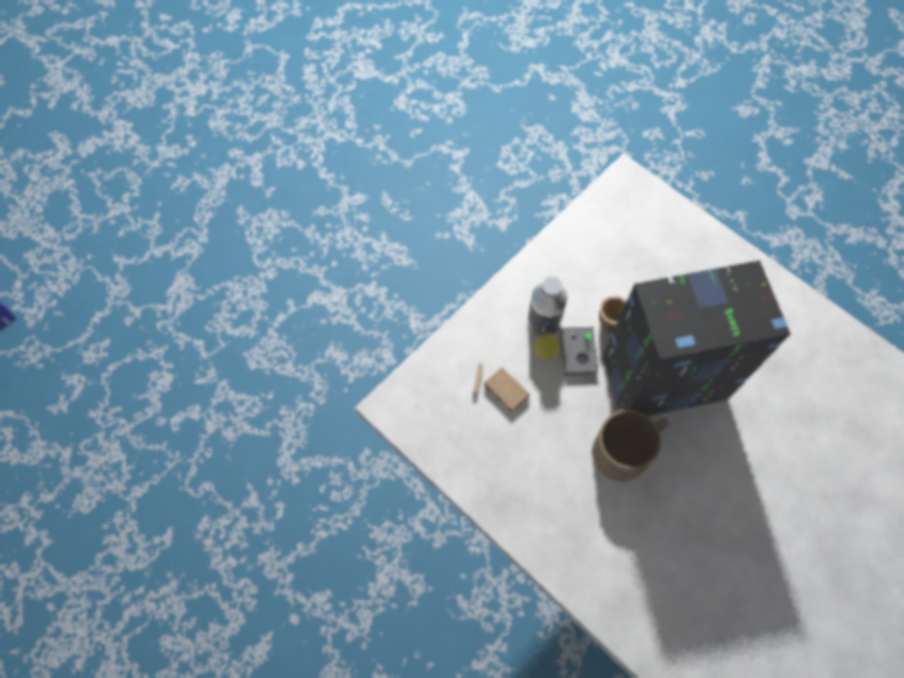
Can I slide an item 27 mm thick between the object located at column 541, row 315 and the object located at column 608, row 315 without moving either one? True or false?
True.
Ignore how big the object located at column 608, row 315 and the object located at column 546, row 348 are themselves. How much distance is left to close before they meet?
73 mm.
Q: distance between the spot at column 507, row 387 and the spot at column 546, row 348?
84 mm.
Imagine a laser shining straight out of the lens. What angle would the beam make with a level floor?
66°.
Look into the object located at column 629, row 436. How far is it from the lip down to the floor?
73 mm.
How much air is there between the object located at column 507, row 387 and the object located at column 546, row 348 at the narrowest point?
52 mm.
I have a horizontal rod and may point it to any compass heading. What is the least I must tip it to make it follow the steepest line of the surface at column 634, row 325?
90°.
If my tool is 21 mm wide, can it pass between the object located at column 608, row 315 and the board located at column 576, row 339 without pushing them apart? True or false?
False.
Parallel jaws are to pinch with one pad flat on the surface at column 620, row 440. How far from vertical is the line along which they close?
1°.
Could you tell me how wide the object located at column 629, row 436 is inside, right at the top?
79 mm.
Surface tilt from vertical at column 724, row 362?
0°.
